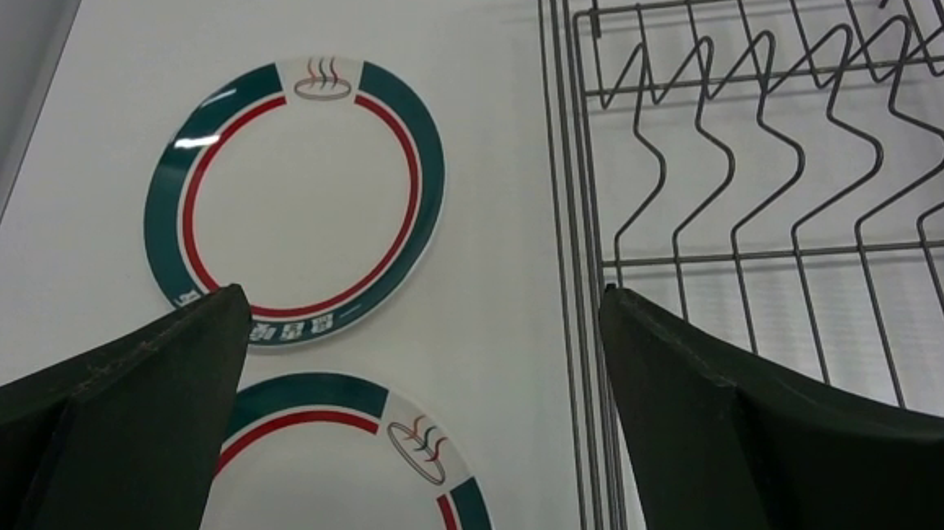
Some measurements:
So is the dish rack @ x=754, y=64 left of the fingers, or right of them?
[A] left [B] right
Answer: B
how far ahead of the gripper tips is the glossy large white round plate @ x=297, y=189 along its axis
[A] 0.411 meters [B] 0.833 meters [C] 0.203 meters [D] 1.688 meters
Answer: C
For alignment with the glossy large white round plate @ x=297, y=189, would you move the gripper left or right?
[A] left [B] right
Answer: A
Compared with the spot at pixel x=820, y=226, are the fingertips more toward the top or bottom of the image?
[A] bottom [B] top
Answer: A
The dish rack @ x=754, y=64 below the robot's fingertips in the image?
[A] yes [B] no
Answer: B
